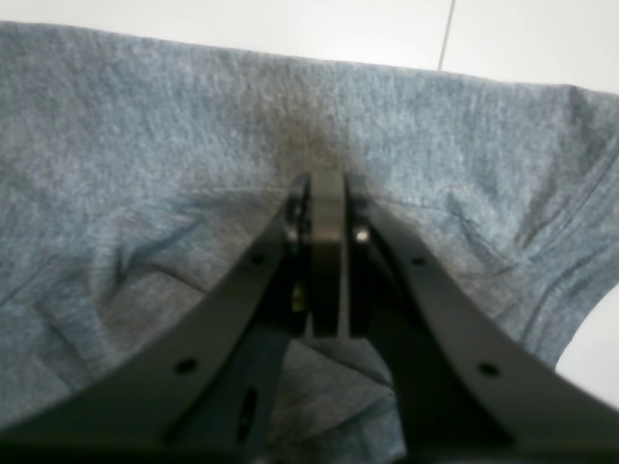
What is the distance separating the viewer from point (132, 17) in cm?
18.0

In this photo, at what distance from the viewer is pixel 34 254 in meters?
0.173

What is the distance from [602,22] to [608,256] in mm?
110

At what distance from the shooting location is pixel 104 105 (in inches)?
6.77

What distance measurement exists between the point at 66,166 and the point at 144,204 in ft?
0.127

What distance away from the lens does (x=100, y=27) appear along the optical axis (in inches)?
7.12

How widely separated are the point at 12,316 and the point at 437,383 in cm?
17.4

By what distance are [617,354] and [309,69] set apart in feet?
0.656

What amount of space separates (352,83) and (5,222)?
0.538 ft

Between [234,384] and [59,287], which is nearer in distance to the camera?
[234,384]

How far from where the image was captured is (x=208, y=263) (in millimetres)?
158

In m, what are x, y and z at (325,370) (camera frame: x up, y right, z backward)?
(-0.059, 0.007, -0.158)

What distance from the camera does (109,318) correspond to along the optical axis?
0.160 m

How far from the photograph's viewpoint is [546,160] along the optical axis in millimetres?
165

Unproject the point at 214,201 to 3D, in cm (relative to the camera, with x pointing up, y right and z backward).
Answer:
(1.3, -4.0, -16.4)

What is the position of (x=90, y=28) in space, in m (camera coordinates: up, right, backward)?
(0.088, -0.094, -0.169)

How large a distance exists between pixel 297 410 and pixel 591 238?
15.3cm

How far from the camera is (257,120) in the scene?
0.553 ft

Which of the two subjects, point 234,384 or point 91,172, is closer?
point 234,384

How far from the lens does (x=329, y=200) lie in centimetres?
9.8

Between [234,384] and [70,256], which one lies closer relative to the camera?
[234,384]
